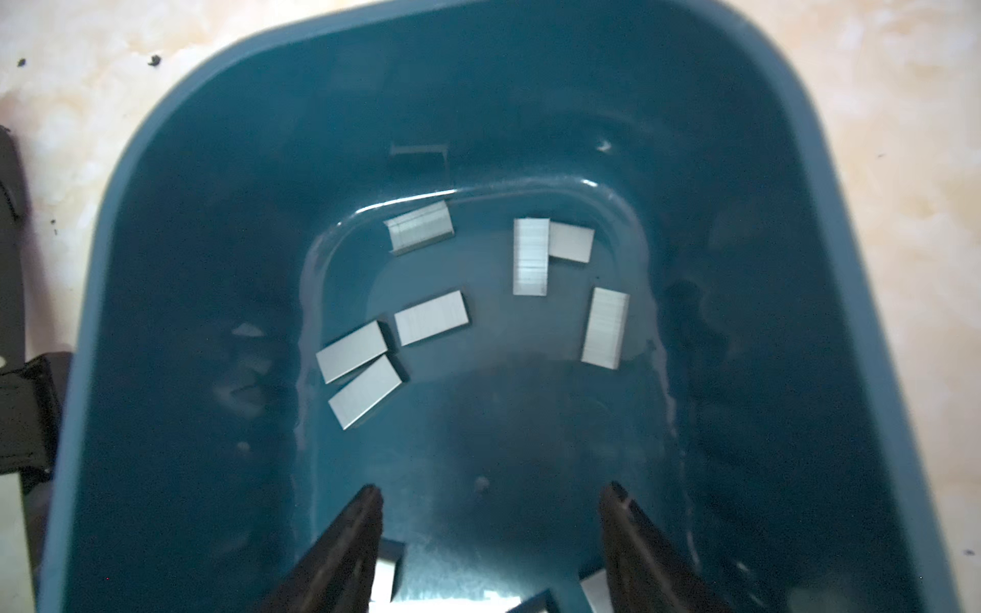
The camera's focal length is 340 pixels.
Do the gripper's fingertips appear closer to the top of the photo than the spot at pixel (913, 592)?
yes
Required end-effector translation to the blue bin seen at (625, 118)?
0.043 m to the right, 0.088 m up, 0.056 m forward
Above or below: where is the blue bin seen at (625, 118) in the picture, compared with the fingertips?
above
